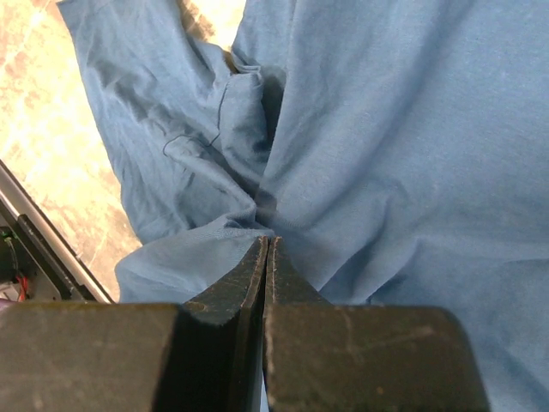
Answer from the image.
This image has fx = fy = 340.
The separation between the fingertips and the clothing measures 7.6 centimeters.
